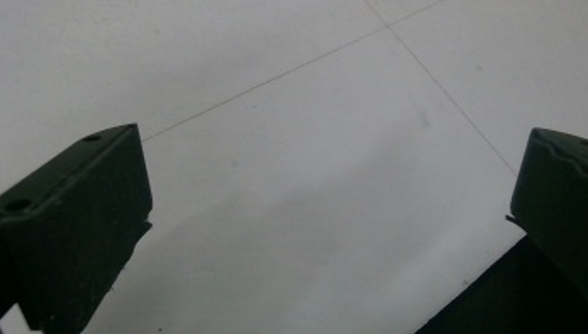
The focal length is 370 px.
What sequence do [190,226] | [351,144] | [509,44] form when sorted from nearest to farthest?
1. [190,226]
2. [351,144]
3. [509,44]

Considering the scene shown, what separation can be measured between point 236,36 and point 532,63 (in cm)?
14.5

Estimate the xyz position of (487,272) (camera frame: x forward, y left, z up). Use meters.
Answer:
(0.132, -0.071, -0.039)

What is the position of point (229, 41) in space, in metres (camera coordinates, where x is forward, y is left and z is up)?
(0.159, 0.027, 0.053)

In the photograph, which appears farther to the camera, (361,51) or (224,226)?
(361,51)

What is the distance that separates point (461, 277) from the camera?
131 millimetres

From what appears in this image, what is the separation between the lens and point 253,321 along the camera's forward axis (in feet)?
0.380

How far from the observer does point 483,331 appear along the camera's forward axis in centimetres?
12.1

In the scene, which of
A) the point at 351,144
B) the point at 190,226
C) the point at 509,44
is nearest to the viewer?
the point at 190,226

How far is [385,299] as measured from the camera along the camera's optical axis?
12.4cm

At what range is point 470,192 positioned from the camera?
145mm

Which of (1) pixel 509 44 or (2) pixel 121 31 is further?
(1) pixel 509 44

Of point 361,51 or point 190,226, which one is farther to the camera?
point 361,51

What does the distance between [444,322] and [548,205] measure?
65 mm

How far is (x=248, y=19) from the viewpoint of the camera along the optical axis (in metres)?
0.165

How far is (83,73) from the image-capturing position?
5.67 inches

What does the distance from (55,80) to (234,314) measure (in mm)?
109

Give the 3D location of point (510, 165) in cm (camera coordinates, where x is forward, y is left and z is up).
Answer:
(15.3, -9.3, 0.1)

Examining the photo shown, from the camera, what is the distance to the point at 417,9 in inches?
7.13

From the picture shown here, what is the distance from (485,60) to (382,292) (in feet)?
0.408

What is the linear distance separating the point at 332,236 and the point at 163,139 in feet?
0.234

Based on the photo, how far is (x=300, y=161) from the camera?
0.462 ft
